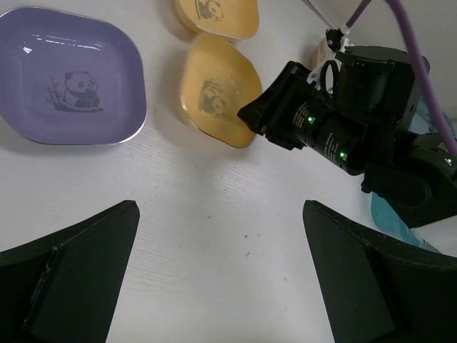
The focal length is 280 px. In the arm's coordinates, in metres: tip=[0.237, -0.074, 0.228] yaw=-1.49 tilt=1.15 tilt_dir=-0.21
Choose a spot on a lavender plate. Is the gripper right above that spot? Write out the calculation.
Lavender plate: at (72, 78)
Going straight down, the gripper lands at: (127, 215)
Error right in the picture ≈ -0.071 m
Error up in the picture ≈ 0.152 m
Picture right, in the arm's axes = (cos(yaw), sin(yaw)) = (cos(-1.49), sin(-1.49)) = (0.081, -0.997)
Picture up, in the arm's axes = (-sin(yaw), cos(yaw)) = (0.997, 0.081)
Move = error right × picture right + error up × picture up = -0.071 × (0.081, -0.997) + 0.152 × (0.997, 0.081) = (0.146, 0.083) m
New position = tip + move = (0.237, -0.074) + (0.146, 0.083) = (0.383, 0.009) m
Length of the move = √(0.146² + 0.083²) = 0.168 m
Lined up (within 0.02 m)? 0.168 ≥ 0.02, so no
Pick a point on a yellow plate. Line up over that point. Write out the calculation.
Yellow plate: at (221, 81)
Going straight down, the gripper lands at: (127, 215)
Error right in the picture ≈ 0.119 m
Error up in the picture ≈ 0.197 m
Picture right, in the arm's axes = (cos(yaw), sin(yaw)) = (cos(-1.49), sin(-1.49)) = (0.081, -0.997)
Picture up, in the arm's axes = (-sin(yaw), cos(yaw)) = (0.997, 0.081)
Move = error right × picture right + error up × picture up = 0.119 × (0.081, -0.997) + 0.197 × (0.997, 0.081) = (0.206, -0.103) m
New position = tip + move = (0.237, -0.074) + (0.206, -0.103) = (0.443, -0.177) m
Length of the move = √(0.206² + (-0.103)²) = 0.230 m
Lined up already (within 0.02 m)? 0.230 ≥ 0.02, so no
